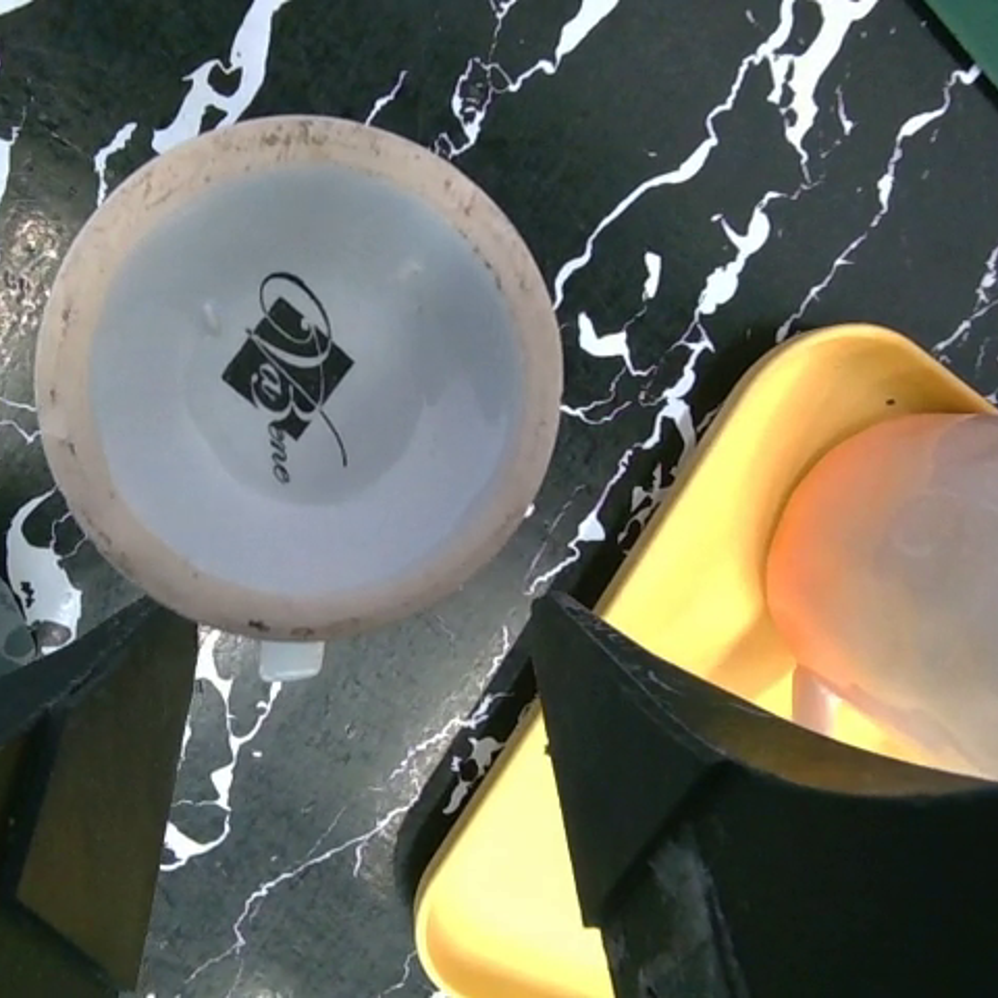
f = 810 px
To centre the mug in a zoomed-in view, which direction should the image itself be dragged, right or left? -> right
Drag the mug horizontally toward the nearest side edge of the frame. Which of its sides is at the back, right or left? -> right
